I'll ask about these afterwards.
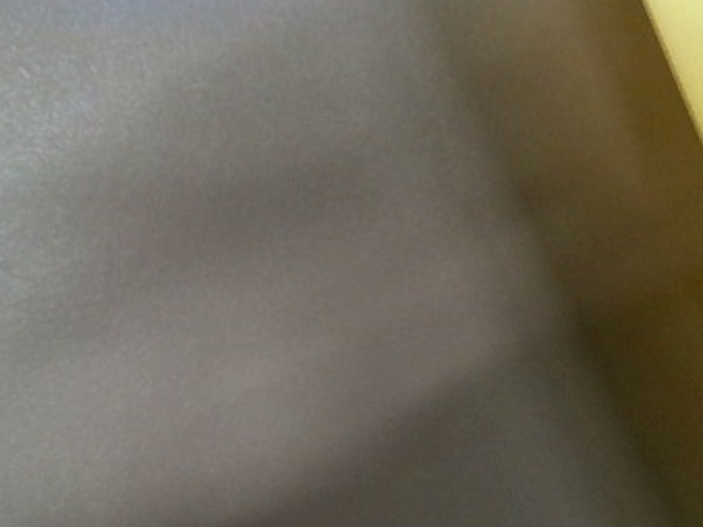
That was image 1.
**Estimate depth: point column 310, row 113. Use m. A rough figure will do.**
0.14 m

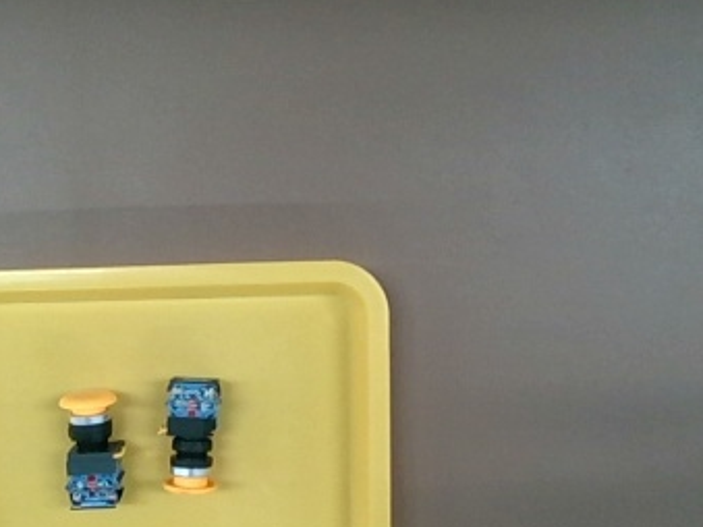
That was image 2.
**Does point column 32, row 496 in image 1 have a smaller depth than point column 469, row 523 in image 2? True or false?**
true

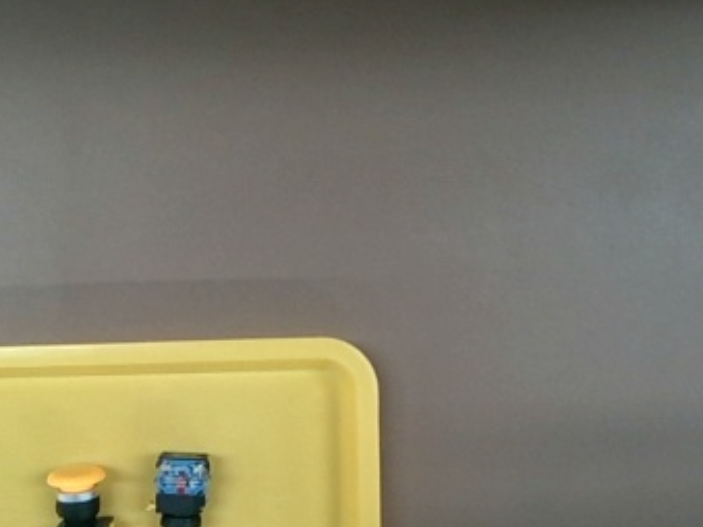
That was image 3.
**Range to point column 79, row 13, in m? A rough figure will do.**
0.55 m

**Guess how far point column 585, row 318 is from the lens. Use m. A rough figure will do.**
0.59 m

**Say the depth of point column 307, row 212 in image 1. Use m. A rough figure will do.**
0.14 m

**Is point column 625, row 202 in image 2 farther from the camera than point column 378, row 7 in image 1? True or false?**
true

